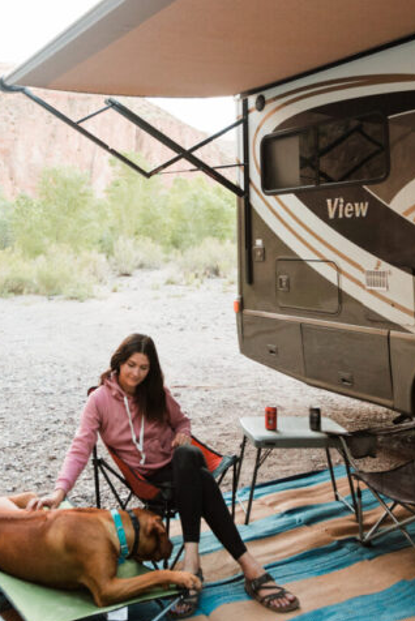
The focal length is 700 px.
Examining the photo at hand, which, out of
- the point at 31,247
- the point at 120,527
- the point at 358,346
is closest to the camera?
the point at 120,527

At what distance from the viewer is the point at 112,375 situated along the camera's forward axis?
2997 millimetres

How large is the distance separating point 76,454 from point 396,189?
208 cm

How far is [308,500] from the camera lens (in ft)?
12.2

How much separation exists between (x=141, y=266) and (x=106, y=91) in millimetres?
11546

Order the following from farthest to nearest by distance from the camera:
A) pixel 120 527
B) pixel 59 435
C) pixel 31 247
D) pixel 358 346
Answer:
pixel 31 247 → pixel 59 435 → pixel 358 346 → pixel 120 527

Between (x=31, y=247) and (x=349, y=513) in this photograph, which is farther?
(x=31, y=247)

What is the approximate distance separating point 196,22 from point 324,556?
2.39 m

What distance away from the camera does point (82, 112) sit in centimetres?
4761

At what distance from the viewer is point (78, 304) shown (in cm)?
1153

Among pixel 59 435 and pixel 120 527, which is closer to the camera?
pixel 120 527

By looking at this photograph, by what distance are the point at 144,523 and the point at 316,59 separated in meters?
2.71

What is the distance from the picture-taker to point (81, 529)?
96.1 inches

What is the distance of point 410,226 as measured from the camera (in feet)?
11.9

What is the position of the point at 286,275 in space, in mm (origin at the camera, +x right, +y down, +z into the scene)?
(495, -250, 4563)

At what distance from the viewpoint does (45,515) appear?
2.49 metres

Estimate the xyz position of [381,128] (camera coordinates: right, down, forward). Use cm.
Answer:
(94, -100, 376)

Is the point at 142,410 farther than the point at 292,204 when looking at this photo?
No

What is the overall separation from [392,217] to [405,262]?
25 cm

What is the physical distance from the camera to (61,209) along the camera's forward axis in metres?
15.3

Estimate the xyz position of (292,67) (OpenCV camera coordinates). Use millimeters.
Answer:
(529, -1502, 4157)

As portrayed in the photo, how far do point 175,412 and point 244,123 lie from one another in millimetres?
2537

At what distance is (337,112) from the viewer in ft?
13.3
